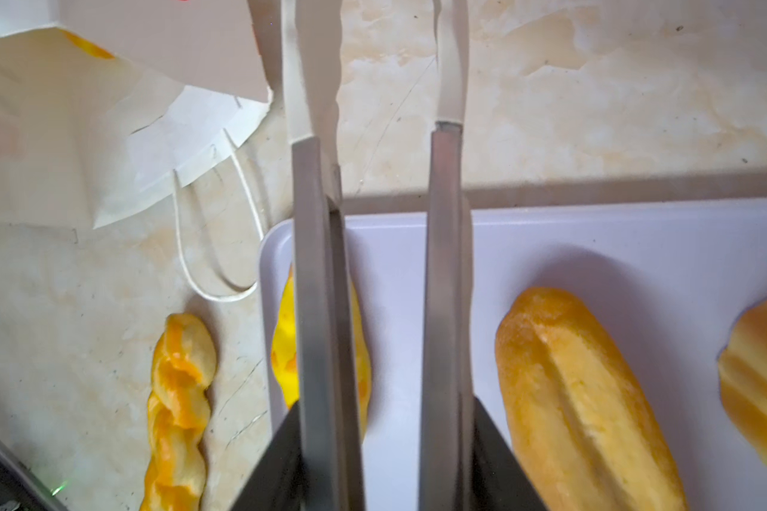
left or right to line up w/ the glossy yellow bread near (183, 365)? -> left
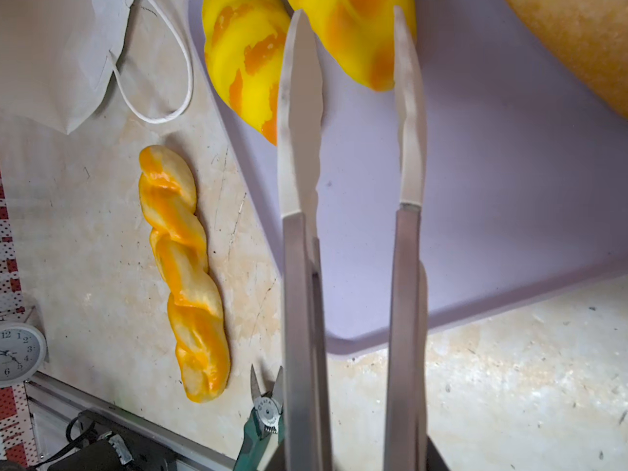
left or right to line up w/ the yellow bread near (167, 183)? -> left
